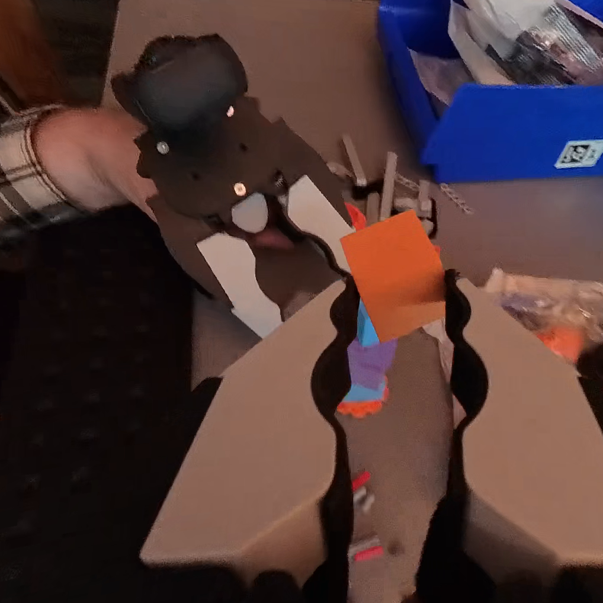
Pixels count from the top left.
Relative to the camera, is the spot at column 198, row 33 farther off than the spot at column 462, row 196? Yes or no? yes
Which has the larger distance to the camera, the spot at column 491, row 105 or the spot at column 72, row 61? Between the spot at column 491, row 105 and the spot at column 72, row 61, the object deeper in the scene is the spot at column 72, row 61.
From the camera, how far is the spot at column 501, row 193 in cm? From the viewpoint of this photo, the spot at column 501, row 193 is 41.1 cm away.
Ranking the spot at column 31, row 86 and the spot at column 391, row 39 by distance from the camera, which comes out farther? Between the spot at column 31, row 86 and the spot at column 391, row 39, the one lying at greater depth is the spot at column 31, row 86.
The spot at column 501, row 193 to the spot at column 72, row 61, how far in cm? The distance from the spot at column 501, row 193 to the spot at column 72, row 61 is 177.0 cm.
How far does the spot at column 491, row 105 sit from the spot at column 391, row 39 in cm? The vector from the spot at column 391, row 39 to the spot at column 491, row 105 has a length of 15.9 cm.
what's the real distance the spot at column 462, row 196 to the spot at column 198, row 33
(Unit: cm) The direct distance between the spot at column 462, row 196 and the spot at column 198, row 33 works out to 33.3 cm.
